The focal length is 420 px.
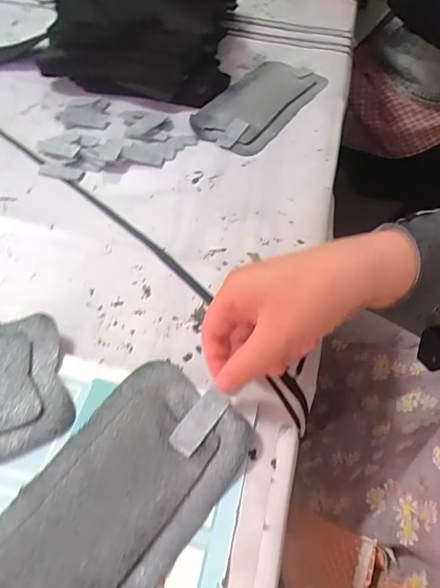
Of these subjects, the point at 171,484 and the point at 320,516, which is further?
the point at 320,516

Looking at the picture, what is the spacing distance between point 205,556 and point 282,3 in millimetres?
918

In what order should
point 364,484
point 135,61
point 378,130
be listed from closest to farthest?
point 364,484 → point 135,61 → point 378,130

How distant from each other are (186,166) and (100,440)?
306mm

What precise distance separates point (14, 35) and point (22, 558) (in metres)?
0.722

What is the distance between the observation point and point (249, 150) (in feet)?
1.607

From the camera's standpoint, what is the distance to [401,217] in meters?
1.023

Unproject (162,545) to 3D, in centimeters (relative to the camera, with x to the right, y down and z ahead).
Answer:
(-3.3, 14.3, 24.5)

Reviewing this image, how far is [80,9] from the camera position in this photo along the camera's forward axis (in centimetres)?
54.9

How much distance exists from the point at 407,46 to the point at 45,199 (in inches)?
33.00

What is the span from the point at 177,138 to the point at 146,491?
38.4cm

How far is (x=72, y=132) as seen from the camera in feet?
1.622

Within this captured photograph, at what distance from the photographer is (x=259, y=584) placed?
23.9 centimetres

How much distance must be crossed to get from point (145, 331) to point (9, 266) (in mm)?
143

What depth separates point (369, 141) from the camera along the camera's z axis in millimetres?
924

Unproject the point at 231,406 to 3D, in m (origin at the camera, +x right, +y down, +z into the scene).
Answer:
(0.008, 0.077, 0.293)

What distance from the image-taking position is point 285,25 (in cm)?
72.7

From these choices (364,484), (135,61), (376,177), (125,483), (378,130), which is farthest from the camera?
(376,177)

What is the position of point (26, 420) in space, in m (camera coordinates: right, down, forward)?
(-0.128, 0.084, 0.282)

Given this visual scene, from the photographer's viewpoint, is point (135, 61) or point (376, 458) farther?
point (135, 61)

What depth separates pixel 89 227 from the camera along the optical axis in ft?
1.342

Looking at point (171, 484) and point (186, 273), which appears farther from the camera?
point (186, 273)

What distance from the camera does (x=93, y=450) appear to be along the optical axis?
27.2cm
